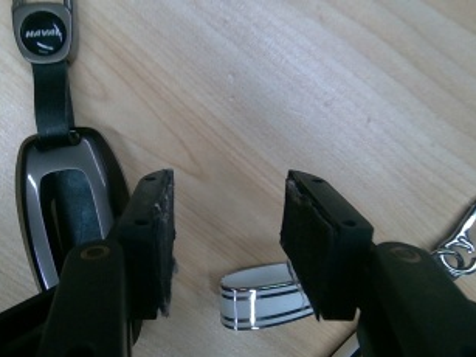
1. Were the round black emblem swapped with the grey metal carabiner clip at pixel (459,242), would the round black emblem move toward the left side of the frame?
No.
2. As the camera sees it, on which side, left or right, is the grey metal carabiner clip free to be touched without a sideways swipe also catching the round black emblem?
Right.
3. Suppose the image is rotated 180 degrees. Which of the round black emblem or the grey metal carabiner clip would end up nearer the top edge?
The grey metal carabiner clip.
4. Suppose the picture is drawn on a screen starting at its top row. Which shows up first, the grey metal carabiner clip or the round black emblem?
The round black emblem.
